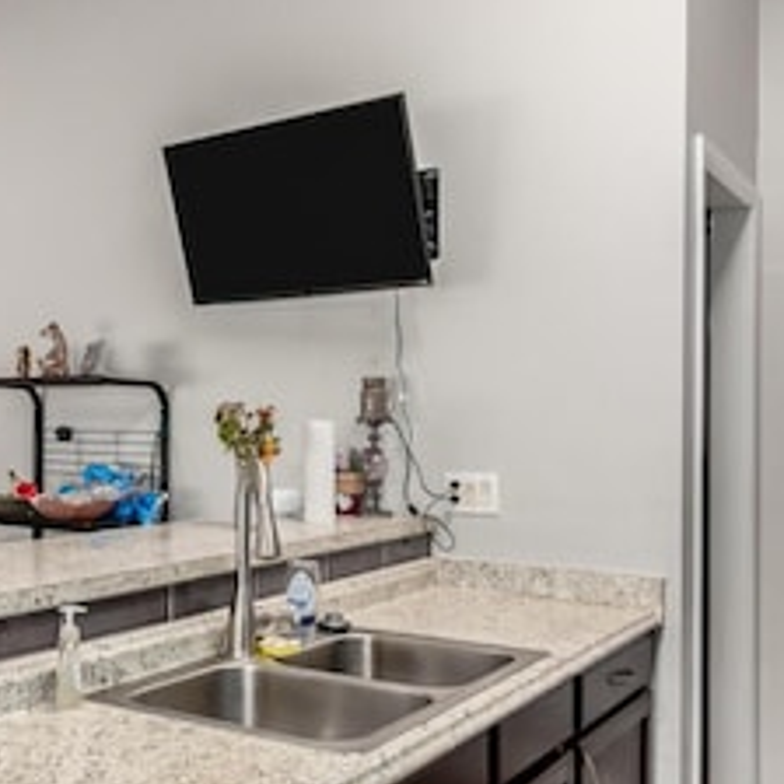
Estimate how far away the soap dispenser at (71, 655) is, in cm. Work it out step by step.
Opposite edges: (72, 602), (67, 707)
Physical span ≈ 16.8 cm
Span in the image = √((72 - 67)² + (707 - 602)²) = 105 px
Focal length ≈ 1090 px
Depth = focal length · physical span / span in the image = 1090 · 16.8 / 105 = 174.4 cm
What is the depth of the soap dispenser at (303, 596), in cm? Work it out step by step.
Opposite edges: (304, 559), (306, 643)
Physical span ≈ 17.2 cm
Span in the image = √((306 - 304)² + (643 - 559)²) = 84 px
Depth = focal length · physical span / span in the image = 1090 · 17.2 / 84 = 223.2 cm
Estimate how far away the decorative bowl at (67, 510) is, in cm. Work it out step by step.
Opposite edges: (26, 503), (118, 502)
Physical span ≈ 27.5 cm
Span in the image = √((118 - 26)² + (503 - 502)²) = 92 px
Depth = focal length · physical span / span in the image = 1090 · 27.5 / 92 = 325.8 cm
